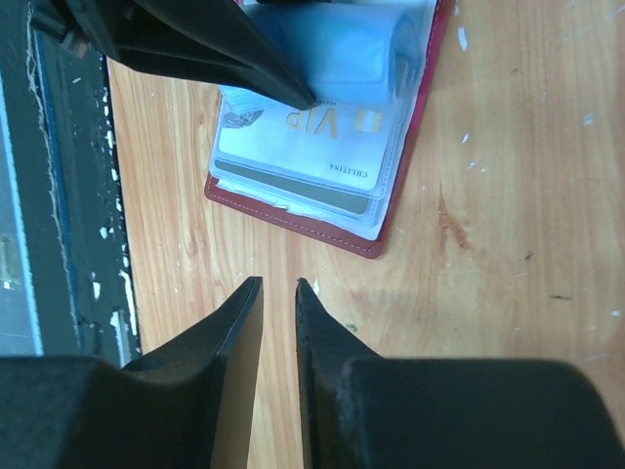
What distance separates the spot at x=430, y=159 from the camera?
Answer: 17.5 centimetres or so.
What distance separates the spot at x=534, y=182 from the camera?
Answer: 15.9 centimetres or so.
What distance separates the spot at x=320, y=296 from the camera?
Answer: 20.8 centimetres or so.
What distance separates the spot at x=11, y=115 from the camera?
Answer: 31.1 centimetres or so.
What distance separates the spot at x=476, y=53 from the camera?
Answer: 16.2 centimetres or so.
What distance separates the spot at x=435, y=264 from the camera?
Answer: 18.0 centimetres or so.
